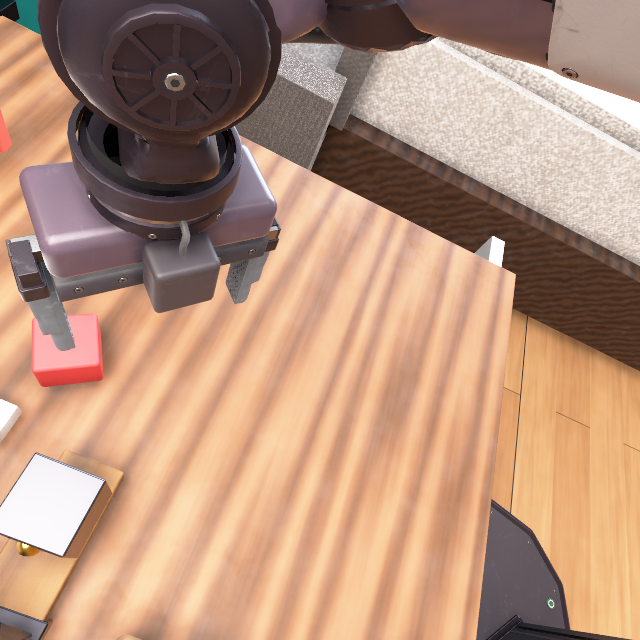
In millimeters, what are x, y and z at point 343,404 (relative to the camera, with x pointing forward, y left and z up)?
(588, -30, -107)

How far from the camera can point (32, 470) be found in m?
0.364

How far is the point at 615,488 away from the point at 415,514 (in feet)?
4.805

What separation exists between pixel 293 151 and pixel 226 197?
115.7cm

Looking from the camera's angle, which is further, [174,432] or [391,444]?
[391,444]

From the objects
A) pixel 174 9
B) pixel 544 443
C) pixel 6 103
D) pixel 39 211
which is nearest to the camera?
pixel 174 9

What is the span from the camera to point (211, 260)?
0.221 metres

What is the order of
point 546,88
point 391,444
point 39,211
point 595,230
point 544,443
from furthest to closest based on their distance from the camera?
1. point 544,443
2. point 595,230
3. point 546,88
4. point 391,444
5. point 39,211

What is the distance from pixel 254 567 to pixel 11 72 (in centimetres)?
72.5

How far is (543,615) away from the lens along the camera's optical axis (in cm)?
108.3

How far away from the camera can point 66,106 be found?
65.7cm

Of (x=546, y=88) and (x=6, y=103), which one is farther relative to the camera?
(x=546, y=88)

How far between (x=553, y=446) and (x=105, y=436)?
1.579 metres

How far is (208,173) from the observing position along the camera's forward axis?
182mm

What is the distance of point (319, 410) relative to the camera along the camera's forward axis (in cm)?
57.5

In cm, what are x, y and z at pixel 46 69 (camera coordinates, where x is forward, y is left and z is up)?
(67.5, 39.6, 36.3)

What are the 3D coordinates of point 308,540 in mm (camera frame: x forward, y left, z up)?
(504, 12, -239)

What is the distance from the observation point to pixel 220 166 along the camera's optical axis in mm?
193

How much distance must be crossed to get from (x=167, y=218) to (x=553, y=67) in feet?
0.472

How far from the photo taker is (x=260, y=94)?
157 millimetres

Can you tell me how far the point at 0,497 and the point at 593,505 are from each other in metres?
1.732

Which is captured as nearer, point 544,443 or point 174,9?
point 174,9

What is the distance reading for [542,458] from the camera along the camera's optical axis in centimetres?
159.3
